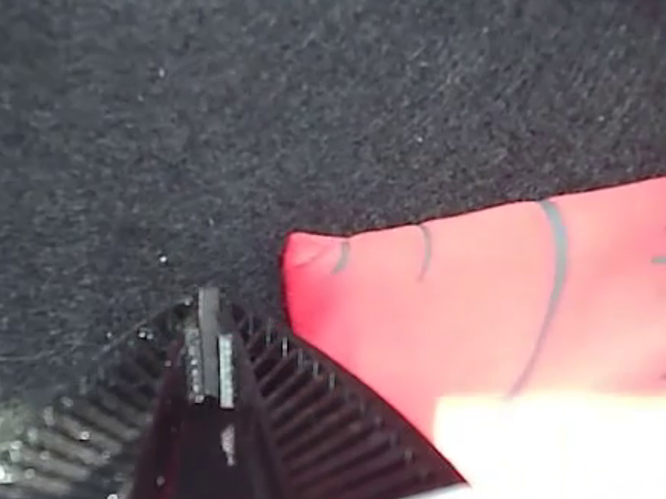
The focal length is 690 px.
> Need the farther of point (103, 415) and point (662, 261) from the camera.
It's point (662, 261).
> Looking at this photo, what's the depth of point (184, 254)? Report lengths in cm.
Its depth is about 12 centimeters.
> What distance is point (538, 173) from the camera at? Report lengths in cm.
14 centimeters.
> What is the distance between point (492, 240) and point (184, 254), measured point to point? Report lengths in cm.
Around 6 centimeters.
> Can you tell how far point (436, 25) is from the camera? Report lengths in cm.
It's 12 centimeters away.
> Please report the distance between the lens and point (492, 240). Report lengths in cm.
The depth is 13 centimeters.
